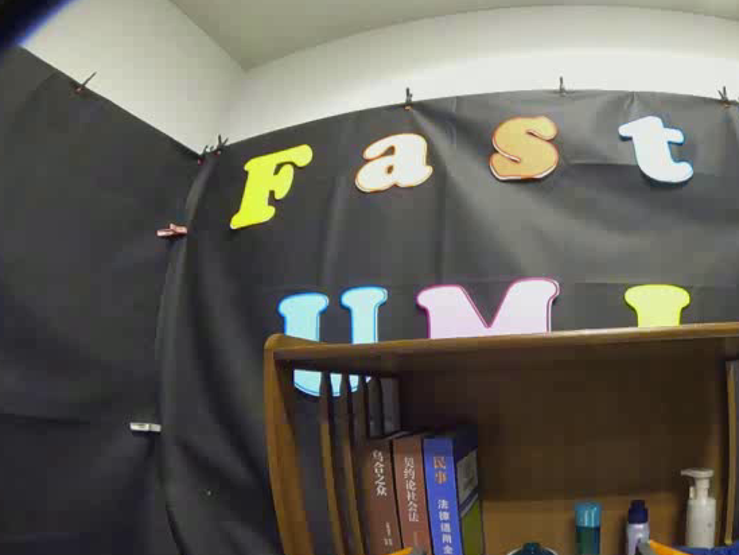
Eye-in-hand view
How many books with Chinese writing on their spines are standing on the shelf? Three books
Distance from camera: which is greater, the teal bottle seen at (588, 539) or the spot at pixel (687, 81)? spot at pixel (687, 81)
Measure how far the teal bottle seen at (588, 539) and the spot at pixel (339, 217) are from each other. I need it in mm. 1105
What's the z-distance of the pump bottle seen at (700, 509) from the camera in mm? 374
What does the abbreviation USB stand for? Universal Serial Bus
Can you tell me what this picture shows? A wooden shelf holding books and bottles stands in front of a black fabric backdrop decorated with large colorful letters.
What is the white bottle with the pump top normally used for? It is normally used to dispense a liquid such as soap or lotion by pressing the top.
